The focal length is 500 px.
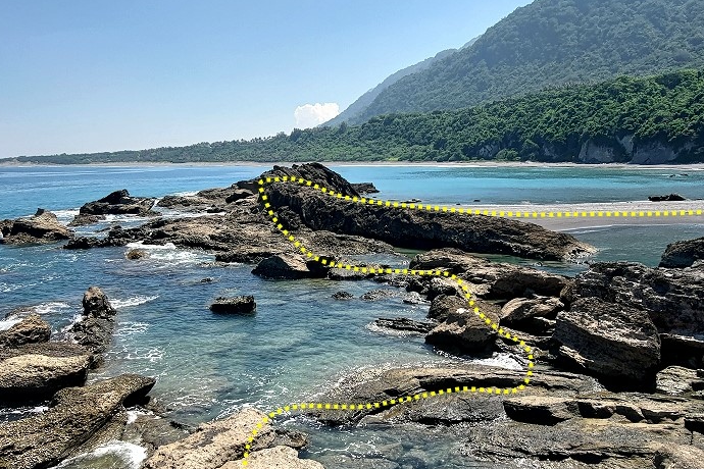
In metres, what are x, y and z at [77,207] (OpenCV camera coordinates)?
(-35.93, -3.45, 68.17)

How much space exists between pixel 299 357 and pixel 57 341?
8.55m

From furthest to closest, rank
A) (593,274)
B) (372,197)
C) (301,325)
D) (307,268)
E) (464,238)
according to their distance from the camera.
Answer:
(372,197) → (464,238) → (307,268) → (301,325) → (593,274)

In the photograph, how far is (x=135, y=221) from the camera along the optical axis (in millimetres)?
49006

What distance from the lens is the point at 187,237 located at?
36.3m

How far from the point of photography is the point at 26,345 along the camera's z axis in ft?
52.6

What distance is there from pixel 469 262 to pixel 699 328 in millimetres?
12092

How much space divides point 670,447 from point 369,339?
10001 mm

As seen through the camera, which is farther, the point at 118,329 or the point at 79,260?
the point at 79,260

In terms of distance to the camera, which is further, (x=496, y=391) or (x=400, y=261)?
(x=400, y=261)

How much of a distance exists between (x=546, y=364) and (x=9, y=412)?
1402 centimetres

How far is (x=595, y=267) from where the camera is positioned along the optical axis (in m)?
16.0

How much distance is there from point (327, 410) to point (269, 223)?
1139 inches

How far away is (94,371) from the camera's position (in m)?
15.2

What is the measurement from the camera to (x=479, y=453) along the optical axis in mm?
10091

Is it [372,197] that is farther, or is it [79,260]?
[372,197]

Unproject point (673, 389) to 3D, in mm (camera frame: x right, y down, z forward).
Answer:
(8000, 3868, 11728)

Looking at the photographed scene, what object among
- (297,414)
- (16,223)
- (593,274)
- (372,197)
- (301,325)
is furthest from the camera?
(372,197)

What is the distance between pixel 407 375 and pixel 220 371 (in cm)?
568

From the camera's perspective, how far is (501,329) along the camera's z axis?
1624cm

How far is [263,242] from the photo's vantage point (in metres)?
34.8

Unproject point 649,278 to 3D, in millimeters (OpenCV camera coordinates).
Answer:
(9035, 1349, 14491)

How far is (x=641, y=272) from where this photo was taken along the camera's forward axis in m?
14.9
